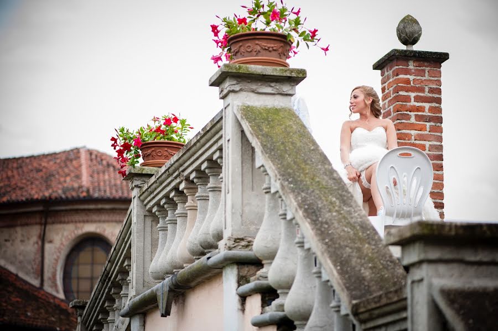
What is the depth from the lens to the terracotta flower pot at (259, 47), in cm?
847.1
